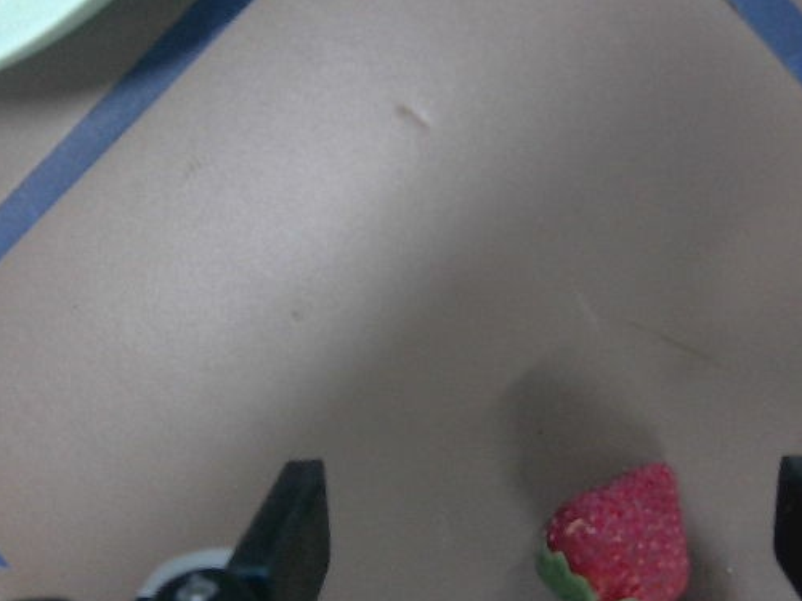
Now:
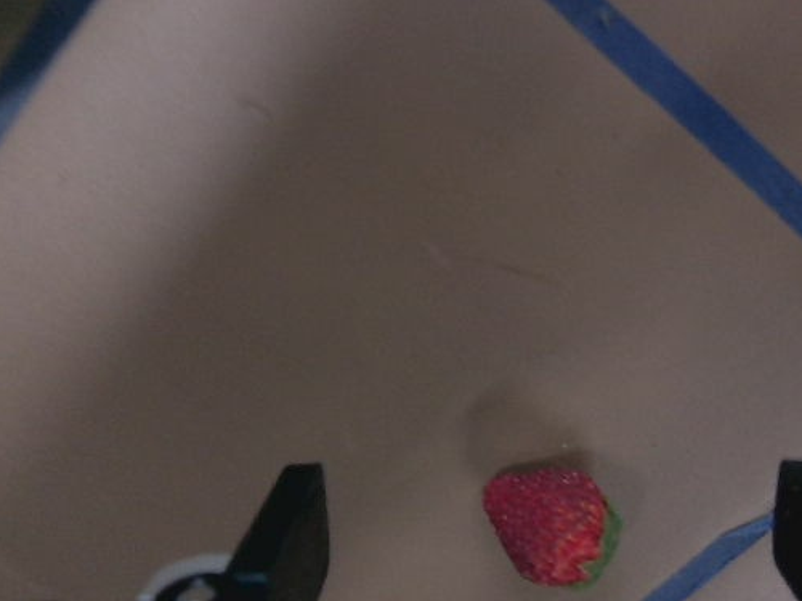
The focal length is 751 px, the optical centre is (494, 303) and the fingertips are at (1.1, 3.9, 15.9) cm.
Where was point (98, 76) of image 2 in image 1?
[253, 62]
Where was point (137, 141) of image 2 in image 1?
[278, 137]
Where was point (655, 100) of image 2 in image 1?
out of view
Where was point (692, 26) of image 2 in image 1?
out of view
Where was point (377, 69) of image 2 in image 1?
[555, 86]
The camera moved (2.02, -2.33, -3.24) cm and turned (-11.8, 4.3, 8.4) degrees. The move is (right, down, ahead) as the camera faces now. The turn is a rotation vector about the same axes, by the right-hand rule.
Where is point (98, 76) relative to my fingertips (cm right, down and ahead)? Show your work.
Same point in image 1: (253, 62)
Lens distortion: small
Without the rotation = (253, 62) rotated by (11.8, -4.3, -8.4) degrees = (114, -85)
Parallax in y = -85 - 76 = -161 px
Pixels from centre = -85 - 303 = -388 px
Depth = (focal length * move down - pixels from centre * move ahead) / parallax = (751 * (-2.33) - (-388) * (-3.24)) / (-161) = (-1749.83 - 1257.12) / (-161) = -3006.95 / (-161) = 18.7 cm
Right of the camera = (x - centre x) * depth / focal length = (98 - 494) * 18.7 / 751 = -9.9 cm
Down from the camera = (y - centre y) * depth / focal length = (76 - 303) * 18.7 / 751 = -5.7 cm
From the fingertips = (right, down, depth) - fingertips = (-9.9, -5.7, 18.7) - (1.1, 3.9, 15.9) = (-11.0, -9.6, 2.8) cm
Between the fingers? no
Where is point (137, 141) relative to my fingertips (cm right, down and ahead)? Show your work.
Same point in image 1: (278, 137)
Lens distortion: small
Without the rotation = (278, 137) rotated by (11.8, -4.3, -8.4) degrees = (162, 0)
Parallax in y = 0 - 141 = -141 px
Pixels from centre = 0 - 303 = -303 px
Depth = (focal length * move down - pixels from centre * move ahead) / parallax = (751 * (-2.33) - (-303) * (-3.24)) / (-141) = (-1749.83 - 981.72) / (-141) = -2731.55 / (-141) = 19.4 cm
Right of the camera = (x - centre x) * depth / focal length = (137 - 494) * 19.4 / 751 = -9.2 cm
Down from the camera = (y - centre y) * depth / focal length = (141 - 303) * 19.4 / 751 = -4.2 cm
From the fingertips = (right, down, depth) - fingertips = (-9.2, -4.2, 19.4) - (1.1, 3.9, 15.9) = (-10.3, -8.1, 3.5) cm
Between the fingers? no
